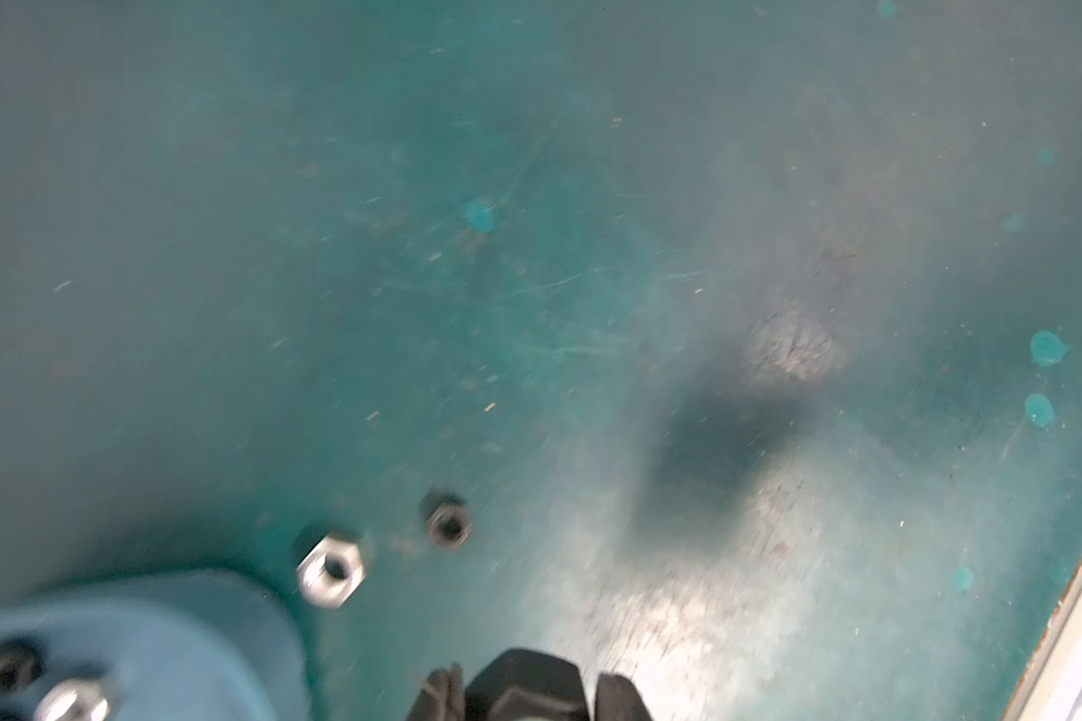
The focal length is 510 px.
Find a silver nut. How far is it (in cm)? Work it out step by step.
Position in the image: (333, 573)
Edge pixels: (306, 600), (356, 544)
Apparent size = √((356 - 306)² + (600 - 544)²) = 75 px
Actual size ≈ 3.0 cm
Distance = focal length × actual size / apparent size = 510 × 3.0 / 75 = 20.4 cm
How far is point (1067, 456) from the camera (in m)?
0.254
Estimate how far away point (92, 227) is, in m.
0.205
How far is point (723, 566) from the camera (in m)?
0.240
